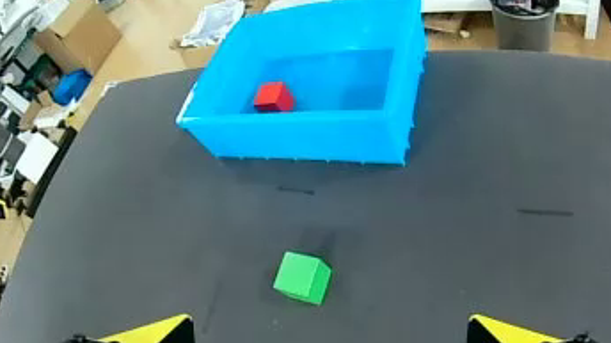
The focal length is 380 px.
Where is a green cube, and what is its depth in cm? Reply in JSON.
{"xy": [302, 276], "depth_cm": 26.6}
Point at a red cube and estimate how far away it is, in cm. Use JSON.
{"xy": [269, 98], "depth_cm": 37.5}
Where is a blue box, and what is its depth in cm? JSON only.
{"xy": [295, 139], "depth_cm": 32.4}
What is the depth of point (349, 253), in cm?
29.5
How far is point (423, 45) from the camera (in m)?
0.36
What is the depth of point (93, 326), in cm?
34.1
